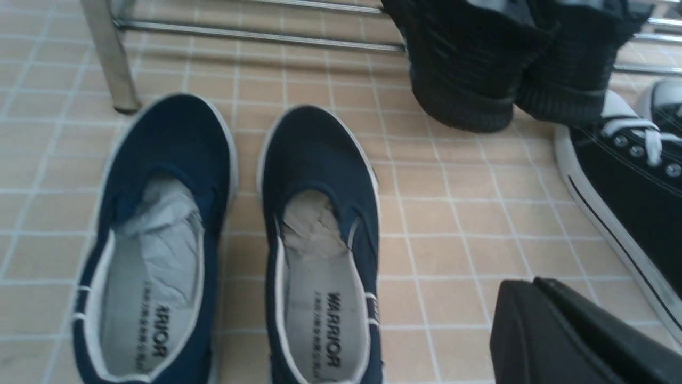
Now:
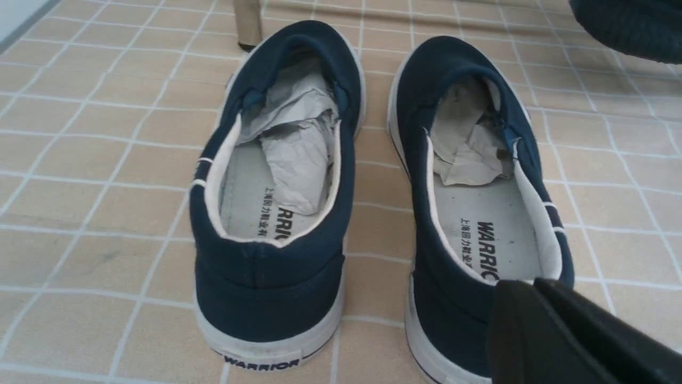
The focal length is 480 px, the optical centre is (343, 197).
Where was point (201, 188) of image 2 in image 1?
[81, 321]
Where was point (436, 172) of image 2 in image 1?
[294, 249]
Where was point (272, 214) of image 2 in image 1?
[150, 310]
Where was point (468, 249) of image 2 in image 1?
[318, 322]
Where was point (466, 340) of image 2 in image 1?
out of view
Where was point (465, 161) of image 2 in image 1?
[319, 236]
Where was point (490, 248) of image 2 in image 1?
[336, 319]
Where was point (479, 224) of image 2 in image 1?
[329, 295]
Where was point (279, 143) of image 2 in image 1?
[154, 238]
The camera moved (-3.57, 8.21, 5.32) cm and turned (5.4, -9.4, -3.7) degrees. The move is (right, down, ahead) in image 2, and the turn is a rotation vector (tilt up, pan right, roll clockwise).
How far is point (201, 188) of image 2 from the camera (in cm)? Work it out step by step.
In image 1: (81, 321)
Lens distortion: small
Corrected for the turn = (81, 321) rotated by (-5.4, 9.4, 3.7) degrees = (162, 345)
Parallax in y = 345 - 188 = 157 px
Pixels from centre = 345 - 197 = 148 px
Depth = (focal length * move down - pixels from centre * move ahead) / parallax = (480 * 8.21 - 148 * 5.32) / 157 = (3940.8 - 787.36) / 157 = 3153.44 / 157 = 20.1 cm
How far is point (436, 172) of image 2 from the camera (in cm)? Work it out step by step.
In image 1: (294, 249)
Lens distortion: small
Corrected for the turn = (294, 249) rotated by (-5.4, 9.4, 3.7) degrees = (368, 294)
Parallax in y = 294 - 172 = 122 px
Pixels from centre = 294 - 197 = 97 px
Depth = (focal length * move down - pixels from centre * move ahead) / parallax = (480 * 8.21 - 97 * 5.32) / 122 = (3940.8 - 516.04) / 122 = 3424.76 / 122 = 28.1 cm
